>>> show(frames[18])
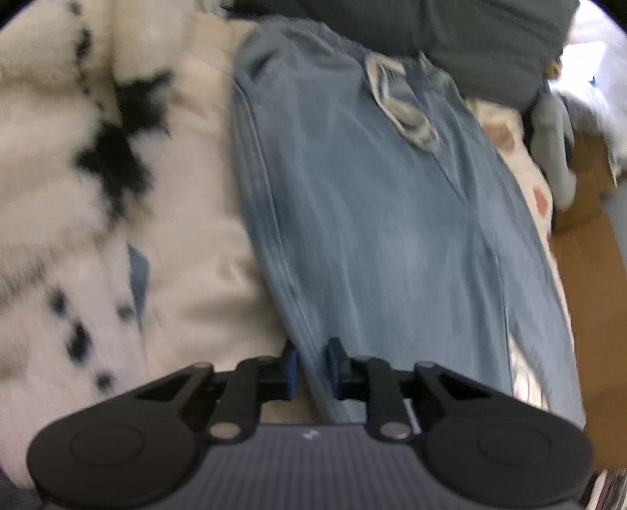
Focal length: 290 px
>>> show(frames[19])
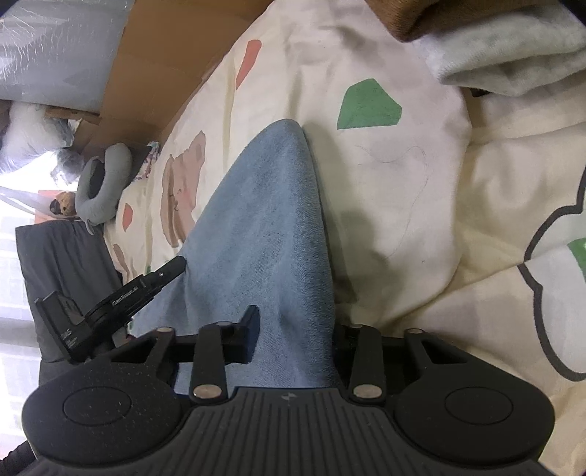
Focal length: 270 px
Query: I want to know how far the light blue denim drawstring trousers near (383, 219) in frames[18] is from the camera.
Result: 200 mm
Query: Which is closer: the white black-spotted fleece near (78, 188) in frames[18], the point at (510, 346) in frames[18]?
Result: the white black-spotted fleece near (78, 188) in frames[18]
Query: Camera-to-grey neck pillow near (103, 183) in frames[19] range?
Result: 663 mm
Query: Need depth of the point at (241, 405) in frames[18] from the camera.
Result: 72 mm
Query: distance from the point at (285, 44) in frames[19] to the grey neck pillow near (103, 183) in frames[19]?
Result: 703 mm
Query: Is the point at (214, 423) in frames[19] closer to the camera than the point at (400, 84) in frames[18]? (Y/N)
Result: Y
